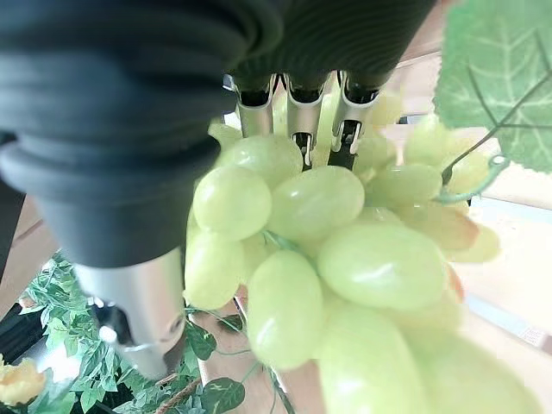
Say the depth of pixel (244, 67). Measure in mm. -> 80
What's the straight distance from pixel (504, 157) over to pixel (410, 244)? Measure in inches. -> 3.8
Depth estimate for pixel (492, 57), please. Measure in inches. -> 4.1
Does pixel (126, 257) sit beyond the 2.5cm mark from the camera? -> Yes
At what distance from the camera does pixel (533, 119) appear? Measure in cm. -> 11.0
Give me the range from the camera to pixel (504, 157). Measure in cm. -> 13.2
